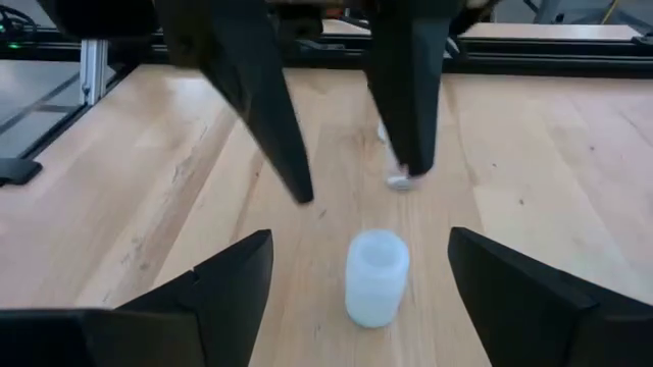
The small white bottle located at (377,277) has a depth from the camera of 0.17 meters.
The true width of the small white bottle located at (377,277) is 0.03 meters.
